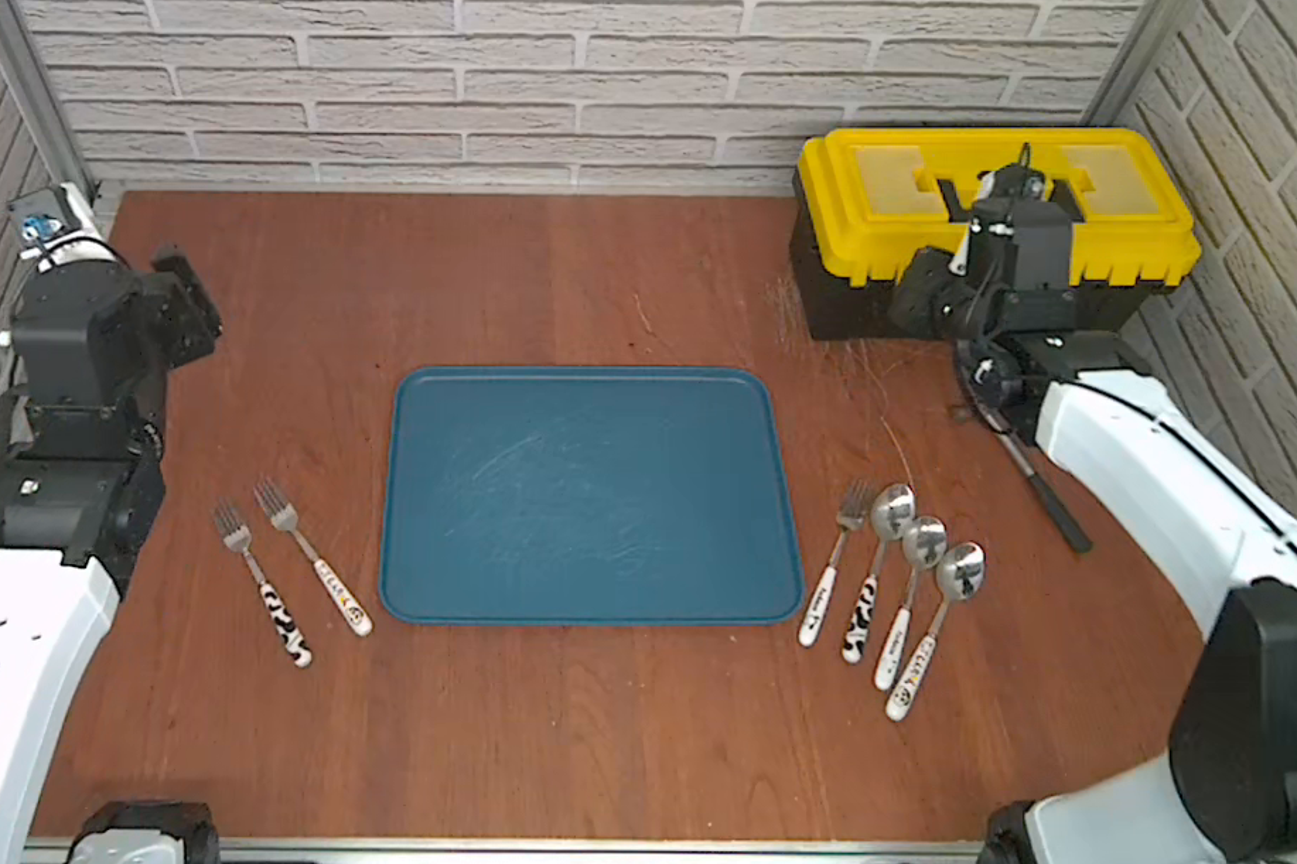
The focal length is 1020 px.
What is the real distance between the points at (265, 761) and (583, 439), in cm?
40.0
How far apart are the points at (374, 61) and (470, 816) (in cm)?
74.8
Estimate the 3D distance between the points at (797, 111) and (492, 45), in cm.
36.0
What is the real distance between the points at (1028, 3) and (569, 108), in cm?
49.4
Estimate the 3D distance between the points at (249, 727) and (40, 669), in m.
0.423
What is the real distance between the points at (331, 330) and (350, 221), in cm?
15.9
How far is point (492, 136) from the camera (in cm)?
120.8
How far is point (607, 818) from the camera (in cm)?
80.7
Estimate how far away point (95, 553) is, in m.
0.504
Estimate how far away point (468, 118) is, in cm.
118.2
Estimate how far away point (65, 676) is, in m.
0.488
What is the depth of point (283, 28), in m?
1.089
